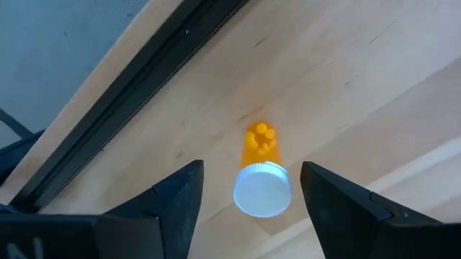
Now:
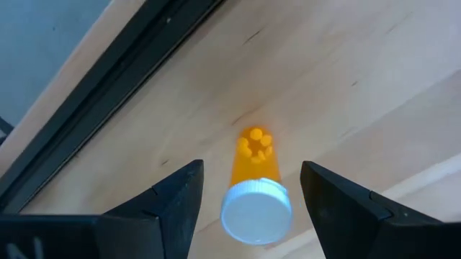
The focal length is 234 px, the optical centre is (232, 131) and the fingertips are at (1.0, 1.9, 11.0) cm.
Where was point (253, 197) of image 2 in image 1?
[259, 176]
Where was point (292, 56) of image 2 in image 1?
[293, 60]
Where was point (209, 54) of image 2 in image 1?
[221, 60]
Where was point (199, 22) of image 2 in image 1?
[212, 33]
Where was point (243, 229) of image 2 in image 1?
[252, 204]
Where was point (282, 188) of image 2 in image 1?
[283, 169]
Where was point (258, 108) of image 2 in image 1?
[263, 107]
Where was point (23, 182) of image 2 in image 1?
[56, 174]
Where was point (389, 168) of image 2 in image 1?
[381, 159]
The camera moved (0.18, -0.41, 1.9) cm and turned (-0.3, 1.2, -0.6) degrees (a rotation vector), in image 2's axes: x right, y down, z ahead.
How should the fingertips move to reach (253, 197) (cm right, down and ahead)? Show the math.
Match in image 1: (259, 176)
Lens distortion: small
With the camera's turn undone = (259, 176) rotated by (0.3, -1.2, 0.6) degrees = (254, 175)
Parallax in y = 175 - 197 = -22 px
Pixels from centre = 175 - 131 = 44 px
Depth = (focal length × move down - pixels from centre × move ahead) / parallax = (234 × (-0.41) - 44 × 1.9) / (-22) = (-95.94 - 83.6) / (-22) = -179.54 / (-22) = 8.2 cm
Right of the camera = (x - centre x) × depth / focal length = (253 - 232) × 8.2 / 234 = 0.7 cm
Down from the camera = (y - centre y) × depth / focal length = (197 - 131) × 8.2 / 234 = 2.3 cm
From the fingertips = (right, down, depth) - fingertips = (0.7, 2.3, 8.2) - (1.0, 1.9, 11.0) = (-0.3, 0.4, -2.8) cm
Would closing now pinch that exact spot? maybe
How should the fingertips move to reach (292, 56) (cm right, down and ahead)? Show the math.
Match in image 1: (293, 60)
Lens distortion: small
With the camera's turn undone = (293, 60) rotated by (0.3, -1.2, 0.6) degrees = (289, 60)
Parallax in y = 60 - 56 = 4 px, too small to triangulate
Depth by eye ≈ 12.7 cm
Right of the camera = (x - centre x) × depth / focal length = (292 - 232) × 12.7 / 234 = 3.3 cm
Down from the camera = (y - centre y) × depth / focal length = (56 - 131) × 12.7 / 234 = -4.1 cm
From the fingertips = (right, down, depth) - fingertips = (3.3, -4.1, 12.7) - (1.0, 1.9, 11.0) = (2.3, -6.0, 1.7) cm
Would closing now pinch that exact spot? no
